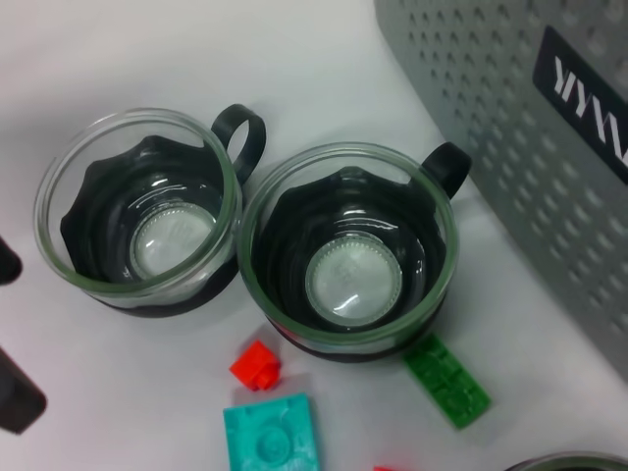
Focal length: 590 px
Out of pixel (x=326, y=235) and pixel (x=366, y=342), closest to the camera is pixel (x=366, y=342).
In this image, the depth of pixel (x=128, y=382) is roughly 24 centimetres.
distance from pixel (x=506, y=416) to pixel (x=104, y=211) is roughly 18 centimetres
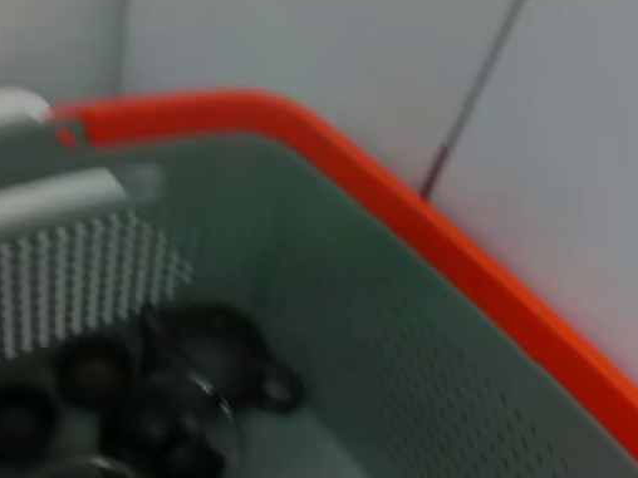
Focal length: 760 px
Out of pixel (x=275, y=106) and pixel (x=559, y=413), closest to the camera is pixel (x=559, y=413).
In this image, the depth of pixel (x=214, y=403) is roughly 39 centimetres.
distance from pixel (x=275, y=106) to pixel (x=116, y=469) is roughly 21 centimetres
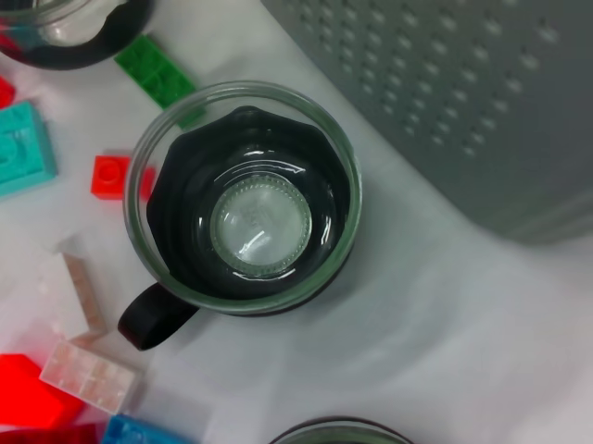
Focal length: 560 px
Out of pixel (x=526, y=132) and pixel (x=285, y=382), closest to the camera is pixel (x=526, y=132).
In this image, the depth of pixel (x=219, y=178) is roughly 22 centimetres.
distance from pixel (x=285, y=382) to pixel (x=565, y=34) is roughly 15 centimetres
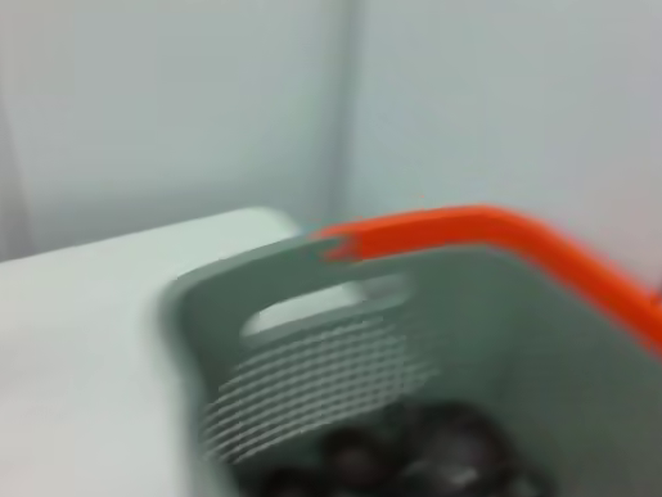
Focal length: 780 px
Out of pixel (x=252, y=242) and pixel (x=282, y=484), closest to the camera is pixel (x=282, y=484).
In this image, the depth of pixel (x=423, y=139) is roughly 64 centimetres.
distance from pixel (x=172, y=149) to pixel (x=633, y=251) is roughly 44 centimetres
